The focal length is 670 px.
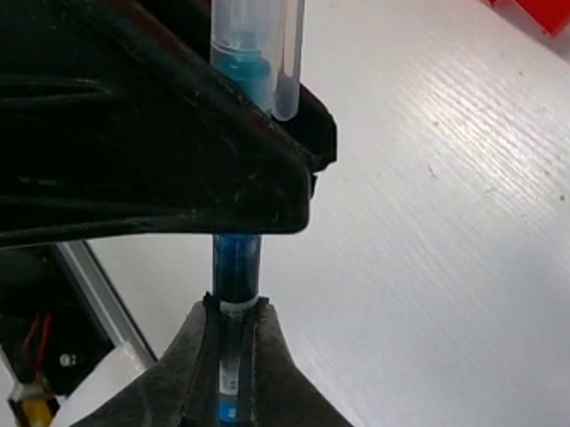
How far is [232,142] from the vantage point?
10.6 centimetres

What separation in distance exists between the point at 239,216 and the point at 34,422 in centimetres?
52.0

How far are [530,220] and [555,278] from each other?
3.5 centimetres

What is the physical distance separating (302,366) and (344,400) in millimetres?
37

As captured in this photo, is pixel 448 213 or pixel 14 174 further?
pixel 448 213

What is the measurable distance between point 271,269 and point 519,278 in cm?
16.4

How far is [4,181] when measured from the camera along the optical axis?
4.32 inches

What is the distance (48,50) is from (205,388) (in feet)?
0.181

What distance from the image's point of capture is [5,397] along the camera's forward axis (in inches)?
22.84

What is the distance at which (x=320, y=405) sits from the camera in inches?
3.43

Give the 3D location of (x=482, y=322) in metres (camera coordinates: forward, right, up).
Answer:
(0.384, 0.112, -0.062)

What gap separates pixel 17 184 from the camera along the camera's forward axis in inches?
4.33

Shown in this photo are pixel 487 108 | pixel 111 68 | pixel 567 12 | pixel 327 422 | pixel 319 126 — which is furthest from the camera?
pixel 487 108

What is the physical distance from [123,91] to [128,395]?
4.6cm

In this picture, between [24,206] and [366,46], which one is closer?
[24,206]

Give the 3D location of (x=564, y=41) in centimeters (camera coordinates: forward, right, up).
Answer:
(38.7, 15.9, 9.8)

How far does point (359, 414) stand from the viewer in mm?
412

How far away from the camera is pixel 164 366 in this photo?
101 millimetres

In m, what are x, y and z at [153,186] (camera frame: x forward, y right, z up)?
(0.110, -0.022, 0.004)

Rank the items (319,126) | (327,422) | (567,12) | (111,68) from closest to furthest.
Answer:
(327,422) < (111,68) < (319,126) < (567,12)

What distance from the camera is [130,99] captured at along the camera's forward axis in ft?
0.338

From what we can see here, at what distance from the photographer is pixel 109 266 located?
540 mm

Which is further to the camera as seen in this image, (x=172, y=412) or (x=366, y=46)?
(x=366, y=46)
